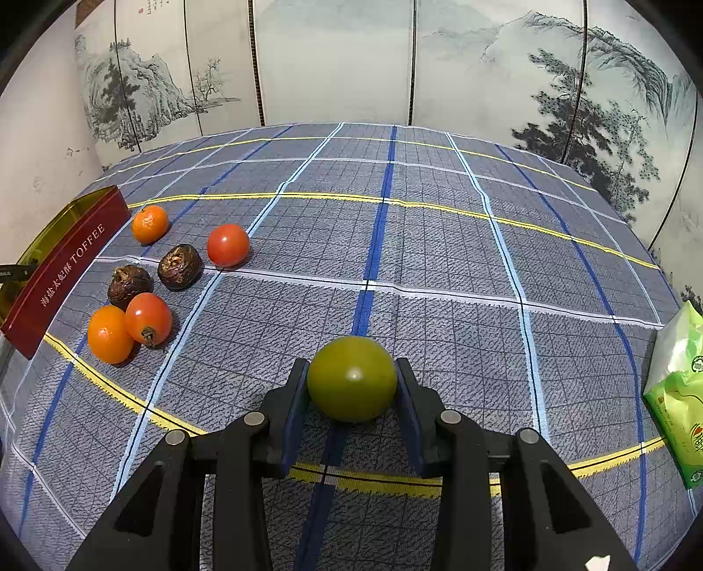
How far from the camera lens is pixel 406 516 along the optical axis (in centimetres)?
8.2

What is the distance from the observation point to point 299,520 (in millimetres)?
82

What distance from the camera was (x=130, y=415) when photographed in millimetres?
106

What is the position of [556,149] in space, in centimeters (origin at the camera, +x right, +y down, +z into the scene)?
(61.6, -44.0, 53.0)

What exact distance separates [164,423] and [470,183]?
35.4 cm

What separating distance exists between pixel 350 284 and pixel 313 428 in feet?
0.293

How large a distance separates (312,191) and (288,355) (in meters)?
0.179

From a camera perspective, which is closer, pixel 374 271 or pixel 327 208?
pixel 374 271

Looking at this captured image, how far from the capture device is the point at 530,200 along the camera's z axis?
0.257 metres

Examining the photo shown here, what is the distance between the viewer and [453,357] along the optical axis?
0.132 meters

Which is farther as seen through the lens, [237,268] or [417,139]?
[417,139]

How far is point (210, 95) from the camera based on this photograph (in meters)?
0.782

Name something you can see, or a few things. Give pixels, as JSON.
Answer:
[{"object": "green plastic packet", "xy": [679, 395]}]

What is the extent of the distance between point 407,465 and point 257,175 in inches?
12.73

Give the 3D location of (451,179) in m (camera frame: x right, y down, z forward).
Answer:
(0.120, -0.139, 0.277)

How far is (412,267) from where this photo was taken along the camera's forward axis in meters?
0.177

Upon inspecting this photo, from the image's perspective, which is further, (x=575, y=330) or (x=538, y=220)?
(x=538, y=220)

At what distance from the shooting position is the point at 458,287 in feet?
0.539
